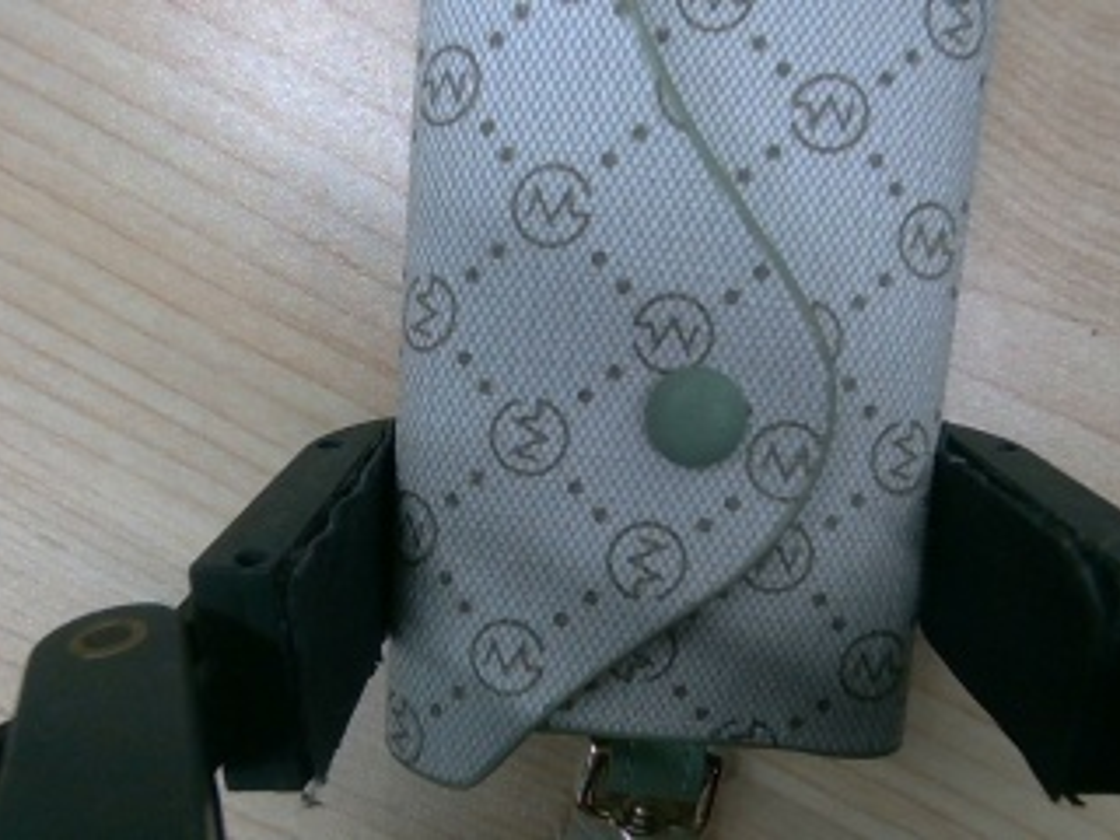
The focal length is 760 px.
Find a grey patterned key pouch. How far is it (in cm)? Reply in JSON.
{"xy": [691, 159], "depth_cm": 6.7}
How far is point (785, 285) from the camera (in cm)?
6.7
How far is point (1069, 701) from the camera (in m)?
0.065
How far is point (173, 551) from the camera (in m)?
0.108
